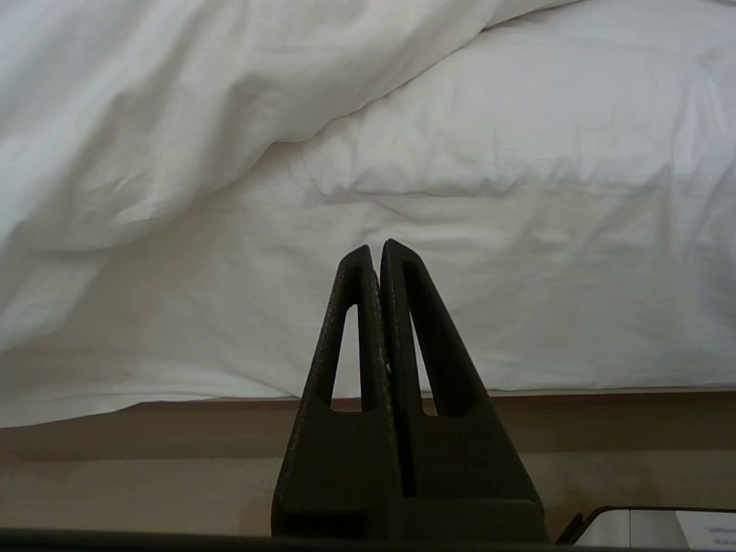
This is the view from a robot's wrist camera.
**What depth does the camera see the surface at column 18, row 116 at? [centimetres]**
Estimated at 23 centimetres.

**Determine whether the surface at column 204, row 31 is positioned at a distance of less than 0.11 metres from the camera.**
nope

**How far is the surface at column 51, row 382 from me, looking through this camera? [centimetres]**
Maybe 45 centimetres.

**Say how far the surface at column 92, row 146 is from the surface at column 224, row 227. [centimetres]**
Roughly 12 centimetres in a straight line.

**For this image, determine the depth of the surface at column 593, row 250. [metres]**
0.39 metres, roughly.

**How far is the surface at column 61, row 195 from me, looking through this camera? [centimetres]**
Roughly 25 centimetres.

